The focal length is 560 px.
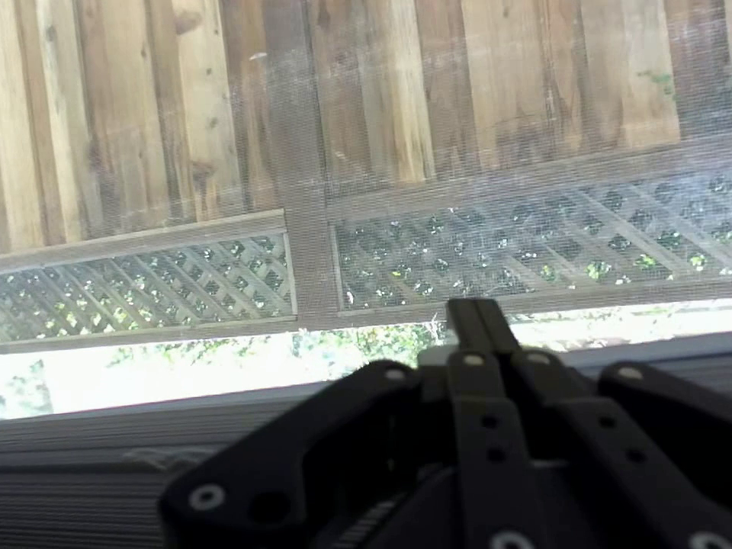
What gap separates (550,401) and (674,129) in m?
1.49

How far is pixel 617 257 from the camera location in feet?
4.75

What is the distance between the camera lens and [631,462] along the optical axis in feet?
0.28

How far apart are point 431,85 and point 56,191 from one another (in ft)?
4.69

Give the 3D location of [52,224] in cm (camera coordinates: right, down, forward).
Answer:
(-116.5, -18.6, 208.8)

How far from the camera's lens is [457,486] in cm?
8.2

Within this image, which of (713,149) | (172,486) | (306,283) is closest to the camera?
(172,486)

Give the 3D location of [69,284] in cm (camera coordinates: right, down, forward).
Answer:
(-110.9, 3.9, 209.9)

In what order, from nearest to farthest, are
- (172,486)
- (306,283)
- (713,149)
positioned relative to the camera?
1. (172,486)
2. (713,149)
3. (306,283)

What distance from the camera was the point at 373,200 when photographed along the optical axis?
164.9 centimetres

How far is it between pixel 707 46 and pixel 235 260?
4.686ft

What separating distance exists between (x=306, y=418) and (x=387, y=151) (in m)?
1.56

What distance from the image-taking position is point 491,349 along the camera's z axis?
0.14 metres

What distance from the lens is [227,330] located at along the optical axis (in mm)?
1888

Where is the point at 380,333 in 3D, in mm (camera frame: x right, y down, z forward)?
(46, 181, 1712)

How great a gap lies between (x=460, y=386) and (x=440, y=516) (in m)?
0.04

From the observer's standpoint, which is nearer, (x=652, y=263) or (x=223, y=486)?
(x=223, y=486)

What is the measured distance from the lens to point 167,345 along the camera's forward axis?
6.489ft

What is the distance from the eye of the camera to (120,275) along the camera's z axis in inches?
79.25

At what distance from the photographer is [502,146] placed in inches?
59.19

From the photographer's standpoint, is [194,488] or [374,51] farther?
[374,51]

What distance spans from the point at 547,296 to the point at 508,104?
524mm

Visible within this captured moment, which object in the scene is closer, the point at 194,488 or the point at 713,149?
the point at 194,488
